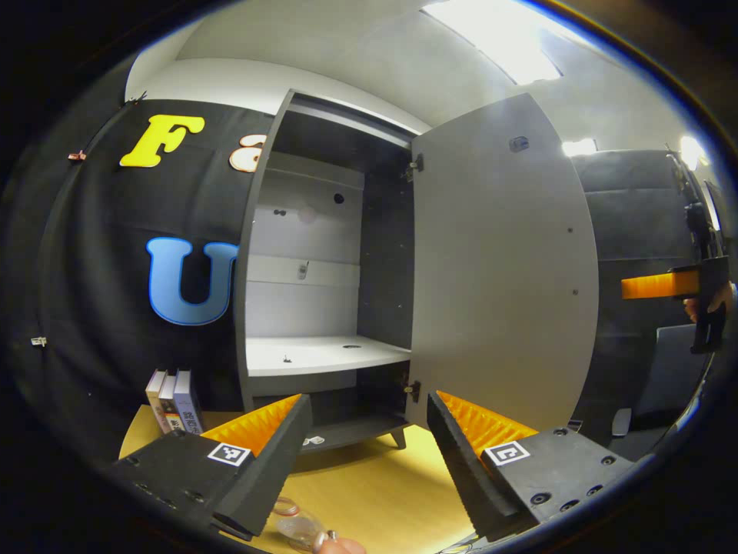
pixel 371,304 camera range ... 69.3 centimeters
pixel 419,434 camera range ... 60.8 centimeters
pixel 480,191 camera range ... 39.4 centimeters
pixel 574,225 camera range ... 25.1 centimeters
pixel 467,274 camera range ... 41.8 centimeters
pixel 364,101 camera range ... 138.2 centimeters
